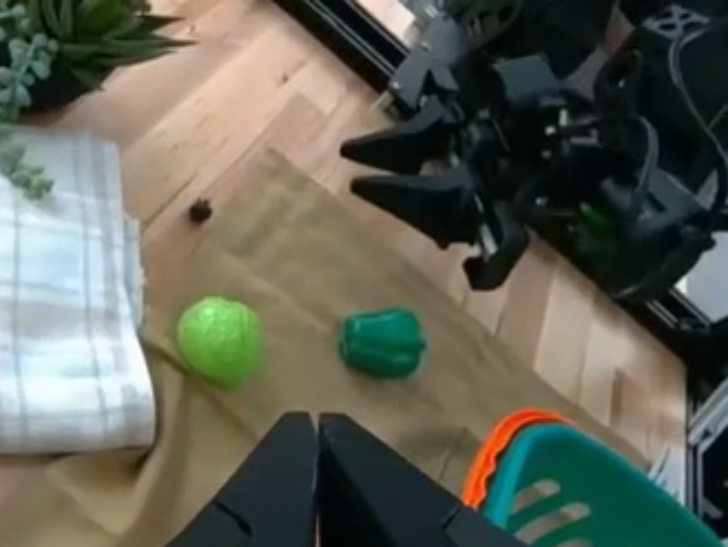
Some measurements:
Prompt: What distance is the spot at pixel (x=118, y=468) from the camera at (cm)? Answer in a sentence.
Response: The spot at pixel (x=118, y=468) appears at a camera distance of 34.1 cm.

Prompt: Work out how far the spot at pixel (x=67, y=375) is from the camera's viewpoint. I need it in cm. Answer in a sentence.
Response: The range from the camera to the spot at pixel (x=67, y=375) is 33.5 cm.

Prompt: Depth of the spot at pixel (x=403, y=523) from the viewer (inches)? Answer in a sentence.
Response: The range from the camera to the spot at pixel (x=403, y=523) is 2.7 in.

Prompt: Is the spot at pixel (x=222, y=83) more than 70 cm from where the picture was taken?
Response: No

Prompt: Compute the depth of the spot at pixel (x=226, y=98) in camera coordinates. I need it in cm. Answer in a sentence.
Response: The range from the camera to the spot at pixel (x=226, y=98) is 57.2 cm.

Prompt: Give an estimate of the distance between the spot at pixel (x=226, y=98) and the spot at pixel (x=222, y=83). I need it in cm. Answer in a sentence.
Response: The Euclidean distance from the spot at pixel (x=226, y=98) to the spot at pixel (x=222, y=83) measures 1.6 cm.

